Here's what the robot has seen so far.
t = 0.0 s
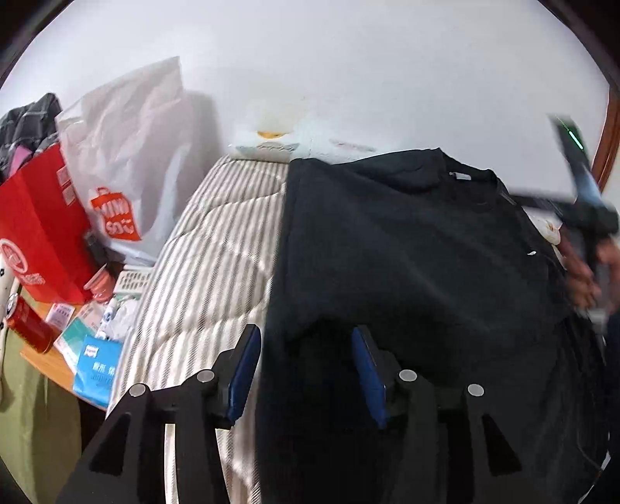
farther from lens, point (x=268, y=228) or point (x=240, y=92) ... point (x=240, y=92)
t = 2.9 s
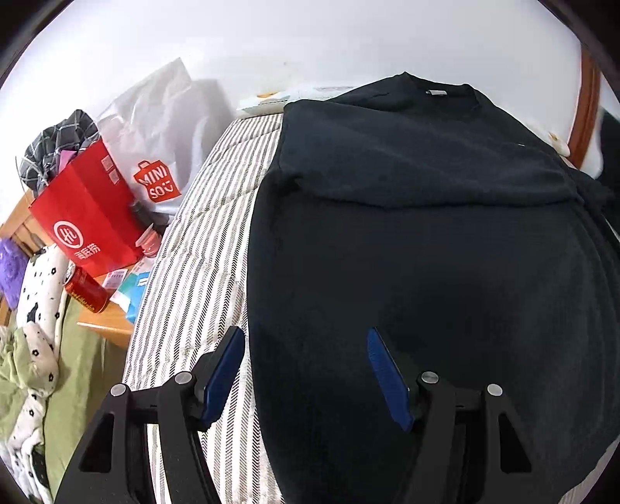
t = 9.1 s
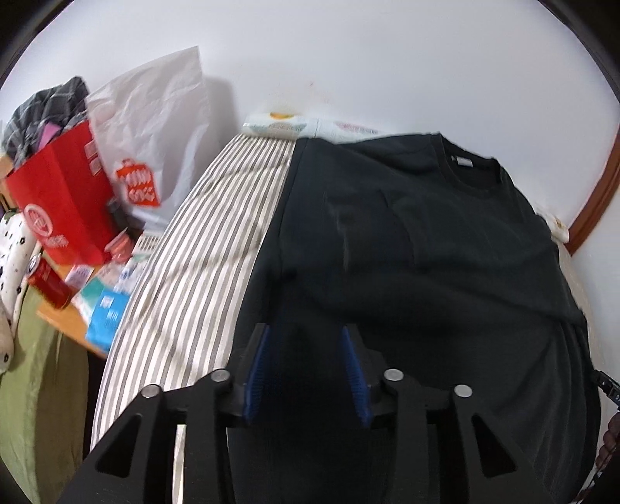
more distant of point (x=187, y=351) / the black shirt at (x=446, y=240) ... the black shirt at (x=446, y=240)
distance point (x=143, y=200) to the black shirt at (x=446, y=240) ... 45.3 centimetres
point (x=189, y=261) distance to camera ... 18.7 centimetres
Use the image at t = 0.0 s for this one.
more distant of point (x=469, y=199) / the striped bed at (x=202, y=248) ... point (x=469, y=199)
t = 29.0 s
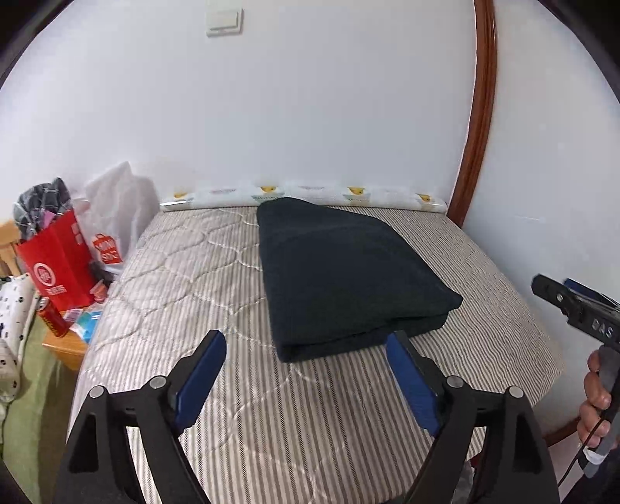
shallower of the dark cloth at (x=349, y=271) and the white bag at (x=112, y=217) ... the dark cloth
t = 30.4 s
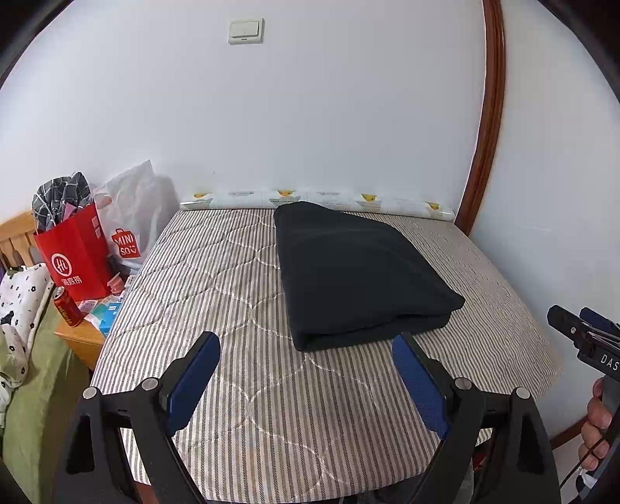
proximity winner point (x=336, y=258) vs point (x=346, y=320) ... point (x=346, y=320)
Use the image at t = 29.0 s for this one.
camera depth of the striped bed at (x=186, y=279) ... 37.4 centimetres
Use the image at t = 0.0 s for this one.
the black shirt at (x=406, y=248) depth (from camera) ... 20.4 centimetres
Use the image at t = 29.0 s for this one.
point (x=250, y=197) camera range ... 58.1 centimetres
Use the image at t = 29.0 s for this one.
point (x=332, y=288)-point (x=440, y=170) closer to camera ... point (x=332, y=288)
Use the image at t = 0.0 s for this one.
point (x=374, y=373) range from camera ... 8.2 centimetres
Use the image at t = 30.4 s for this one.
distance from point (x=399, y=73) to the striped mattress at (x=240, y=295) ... 71.4 centimetres
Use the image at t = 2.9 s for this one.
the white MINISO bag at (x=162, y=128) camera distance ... 29.7 centimetres
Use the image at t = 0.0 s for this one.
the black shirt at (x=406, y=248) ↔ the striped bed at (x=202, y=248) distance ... 18.3 centimetres
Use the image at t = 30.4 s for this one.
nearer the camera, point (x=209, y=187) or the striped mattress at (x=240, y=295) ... the striped mattress at (x=240, y=295)
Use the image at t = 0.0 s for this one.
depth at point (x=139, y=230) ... 28.5 centimetres
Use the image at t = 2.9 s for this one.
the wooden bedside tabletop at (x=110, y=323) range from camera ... 34.5 centimetres
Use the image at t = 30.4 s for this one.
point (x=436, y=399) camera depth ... 6.6 centimetres
